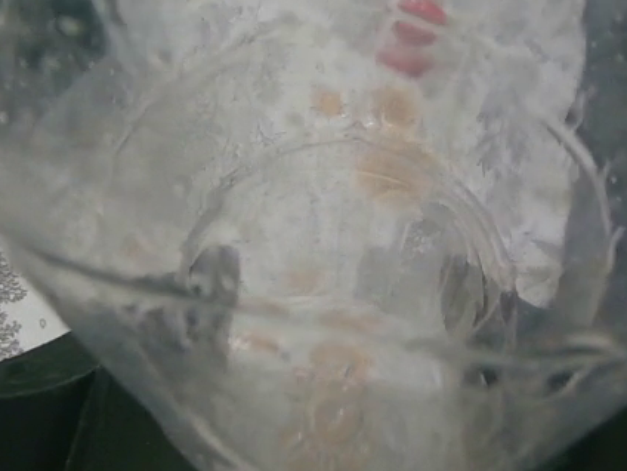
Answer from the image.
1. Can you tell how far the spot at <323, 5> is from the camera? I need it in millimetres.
About 381 mm
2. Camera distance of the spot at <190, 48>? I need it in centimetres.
About 37.5 cm
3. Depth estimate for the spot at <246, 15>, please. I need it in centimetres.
About 38.0 cm
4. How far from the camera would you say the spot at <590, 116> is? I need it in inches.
About 14.9 in
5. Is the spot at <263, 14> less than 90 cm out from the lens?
Yes
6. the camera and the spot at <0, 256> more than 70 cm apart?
No
